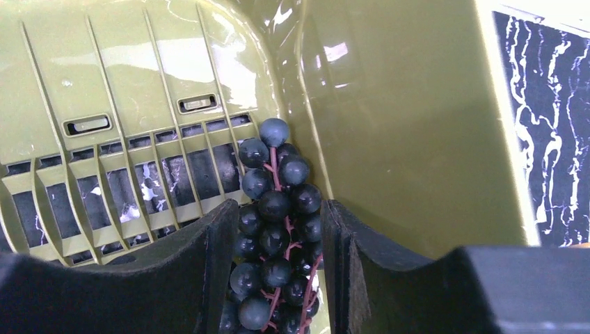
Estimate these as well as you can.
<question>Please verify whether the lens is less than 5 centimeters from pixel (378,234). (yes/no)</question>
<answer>no</answer>
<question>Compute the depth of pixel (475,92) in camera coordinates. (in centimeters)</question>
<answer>Estimated at 7.9 centimeters.</answer>
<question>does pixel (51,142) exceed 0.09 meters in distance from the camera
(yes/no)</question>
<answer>yes</answer>
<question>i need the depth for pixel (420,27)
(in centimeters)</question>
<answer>Maybe 8.9 centimeters.</answer>
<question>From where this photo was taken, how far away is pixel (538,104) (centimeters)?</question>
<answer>30.5 centimeters or so.</answer>
